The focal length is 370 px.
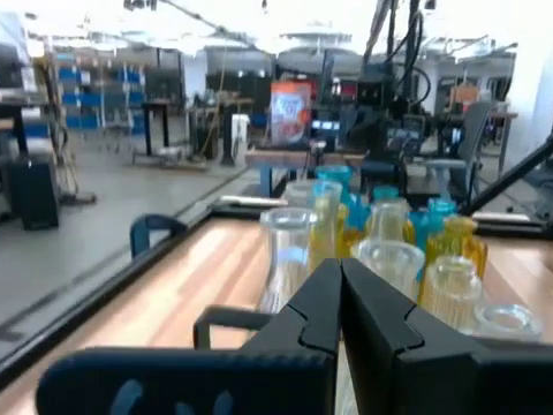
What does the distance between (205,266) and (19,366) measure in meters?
0.267

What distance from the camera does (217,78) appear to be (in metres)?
5.466

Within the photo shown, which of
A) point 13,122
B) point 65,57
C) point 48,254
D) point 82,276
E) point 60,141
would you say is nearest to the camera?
point 82,276

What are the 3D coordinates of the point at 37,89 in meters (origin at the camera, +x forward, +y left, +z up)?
(4.323, 2.617, 1.299)

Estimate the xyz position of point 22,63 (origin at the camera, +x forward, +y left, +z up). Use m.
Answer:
(4.089, 2.620, 1.486)

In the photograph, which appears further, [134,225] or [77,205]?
[77,205]

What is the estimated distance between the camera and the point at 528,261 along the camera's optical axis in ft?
1.998

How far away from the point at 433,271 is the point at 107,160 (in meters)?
6.204

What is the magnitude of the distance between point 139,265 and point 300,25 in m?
4.477

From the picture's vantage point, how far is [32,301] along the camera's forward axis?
7.188 ft

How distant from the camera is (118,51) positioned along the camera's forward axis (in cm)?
562.4

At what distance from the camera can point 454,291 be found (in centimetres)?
29.7

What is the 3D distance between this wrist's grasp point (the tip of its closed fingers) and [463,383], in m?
0.069

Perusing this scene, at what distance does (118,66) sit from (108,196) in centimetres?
256.6

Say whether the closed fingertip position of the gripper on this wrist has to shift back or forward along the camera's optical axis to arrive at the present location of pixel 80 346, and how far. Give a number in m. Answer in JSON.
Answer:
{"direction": "forward", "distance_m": 0.300}

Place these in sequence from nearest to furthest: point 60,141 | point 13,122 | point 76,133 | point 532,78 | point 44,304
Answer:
point 44,304
point 13,122
point 532,78
point 60,141
point 76,133

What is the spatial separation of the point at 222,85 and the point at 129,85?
1.552 metres

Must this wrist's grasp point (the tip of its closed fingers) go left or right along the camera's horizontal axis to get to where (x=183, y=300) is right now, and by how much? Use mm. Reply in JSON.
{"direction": "left", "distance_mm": 140}

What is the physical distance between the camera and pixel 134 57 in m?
5.706

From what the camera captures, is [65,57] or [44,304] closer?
[44,304]

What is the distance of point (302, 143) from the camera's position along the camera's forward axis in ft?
6.359

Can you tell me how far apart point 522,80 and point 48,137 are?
5781 mm

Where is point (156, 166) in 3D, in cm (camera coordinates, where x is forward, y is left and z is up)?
(580.6, 180.1, 61.6)

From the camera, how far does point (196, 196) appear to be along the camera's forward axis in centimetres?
426.5

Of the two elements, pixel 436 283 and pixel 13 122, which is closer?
pixel 436 283

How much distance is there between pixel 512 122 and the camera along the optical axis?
4.431 meters

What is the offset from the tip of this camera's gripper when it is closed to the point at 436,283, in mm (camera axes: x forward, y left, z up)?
(197, -116, -44)
